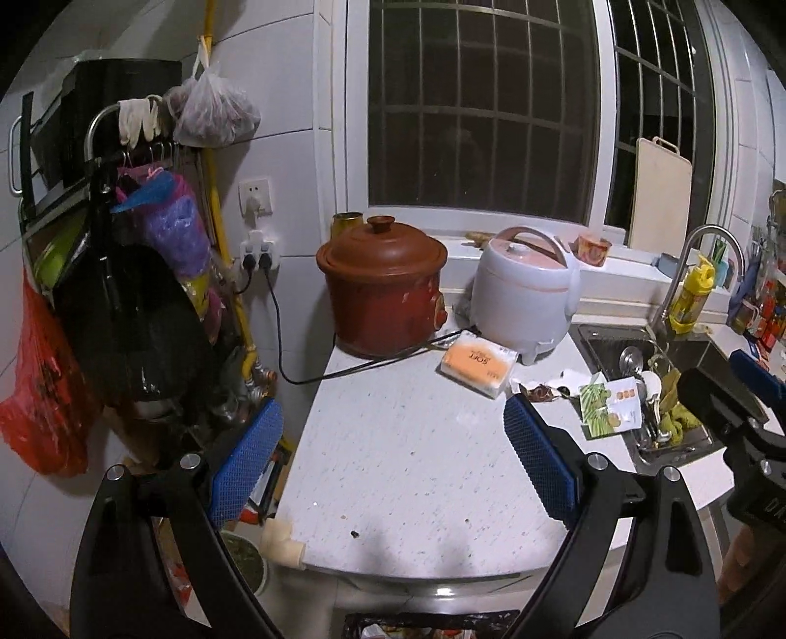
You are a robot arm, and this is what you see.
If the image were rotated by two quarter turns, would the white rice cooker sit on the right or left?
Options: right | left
left
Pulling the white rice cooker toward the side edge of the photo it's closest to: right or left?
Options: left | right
right
